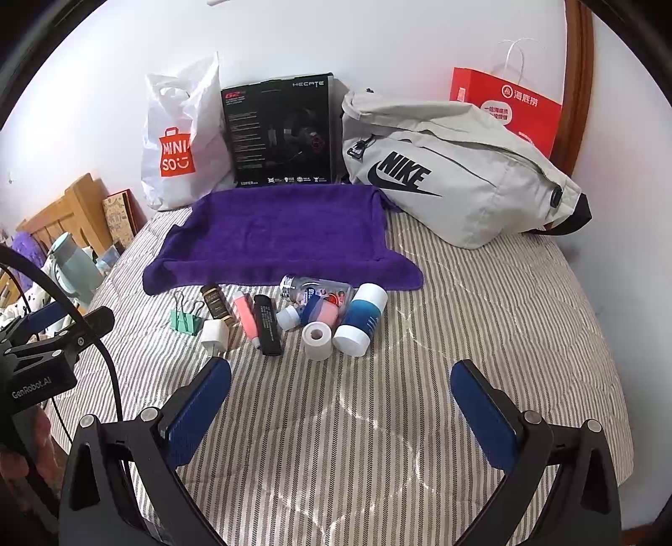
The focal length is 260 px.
Which direction, left or right as seen by the camera, moves the green binder clip horizontally farther from the blue-white bottle near [361, 321]?
A: left
B: right
A: left
Which would a vertical shutter slit moving right-to-left across the frame expose first, the tape roll or the white charger plug?
A: the white charger plug
B: the tape roll
B: the tape roll
To drop the green binder clip out of the shot soonest, which way should the camera pan, left or right?
A: right
B: left
A: right
Would a gripper moving from the white charger plug to the tape roll need to go leftward in the frame?
A: no
B: yes
A: no
